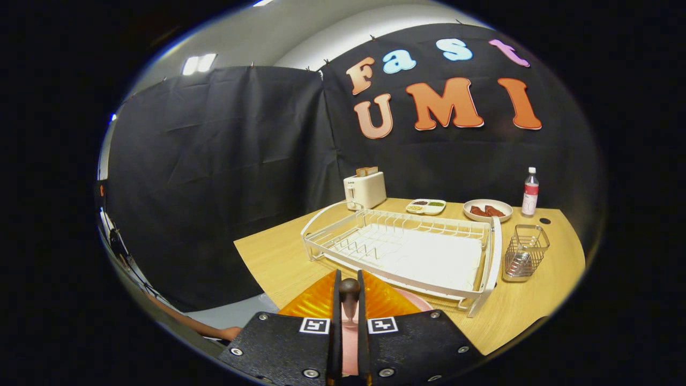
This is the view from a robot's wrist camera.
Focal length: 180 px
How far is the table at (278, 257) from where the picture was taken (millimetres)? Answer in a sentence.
Measured from the camera, the table at (278, 257) is 451 millimetres away.
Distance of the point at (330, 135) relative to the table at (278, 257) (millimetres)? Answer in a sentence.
The point at (330, 135) lies at a distance from the table at (278, 257) of about 989 millimetres.
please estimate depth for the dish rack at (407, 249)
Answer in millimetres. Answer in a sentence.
Along the camera's viewing axis, the dish rack at (407, 249) is 403 millimetres out.
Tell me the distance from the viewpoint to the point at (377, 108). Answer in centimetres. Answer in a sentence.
In camera coordinates, the point at (377, 108) has a depth of 85.3 centimetres.
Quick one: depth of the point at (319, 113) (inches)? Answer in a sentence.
The camera sees the point at (319, 113) at a depth of 42.2 inches.
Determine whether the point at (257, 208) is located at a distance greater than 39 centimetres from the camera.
yes
